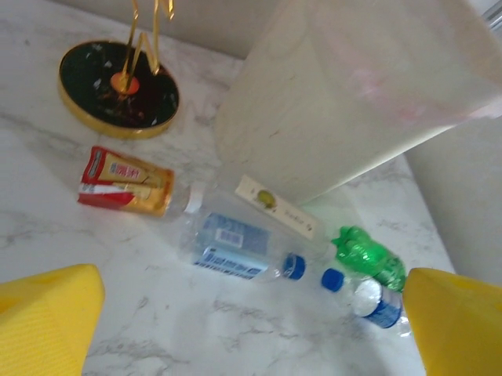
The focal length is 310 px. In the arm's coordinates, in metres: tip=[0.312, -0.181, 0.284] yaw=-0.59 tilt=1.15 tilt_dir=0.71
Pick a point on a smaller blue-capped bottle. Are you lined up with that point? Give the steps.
Smaller blue-capped bottle: pixel (376, 306)
Where the gripper would land if it went straight down: (111, 342)
Gap right in the image ≈ 0.324 m
Gap up in the image ≈ 0.058 m
Image right, in the arm's axes = (cos(yaw), sin(yaw)) = (cos(-0.59), sin(-0.59)) = (0.831, -0.556)
Image up, in the arm's axes = (-sin(yaw), cos(yaw)) = (0.556, 0.831)
Move = gap right × image right + gap up × image up = 0.324 × (0.831, -0.556) + 0.058 × (0.556, 0.831) = (0.301, -0.132) m
Goal = tip + move = (0.312, -0.181) + (0.301, -0.132) = (0.613, -0.313) m
Distance to move = √(0.301² + (-0.132)²) = 0.329 m
Lined up (within 0.02 m)? 0.329 ≥ 0.02, so no
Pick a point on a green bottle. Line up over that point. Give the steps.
Green bottle: pixel (368, 251)
Where the gripper would land if it went straight down: (111, 342)
Gap right in the image ≈ 0.321 m
Gap up in the image ≈ 0.135 m
Image right, in the arm's axes = (cos(yaw), sin(yaw)) = (cos(-0.59), sin(-0.59)) = (0.831, -0.556)
Image up, in the arm's axes = (-sin(yaw), cos(yaw)) = (0.556, 0.831)
Move = gap right × image right + gap up × image up = 0.321 × (0.831, -0.556) + 0.135 × (0.556, 0.831) = (0.342, -0.066) m
Goal = tip + move = (0.312, -0.181) + (0.342, -0.066) = (0.654, -0.247) m
Distance to move = √(0.342² + (-0.066)²) = 0.348 m
Lined up to begin with (within 0.02 m)? 0.348 ≥ 0.02, so no
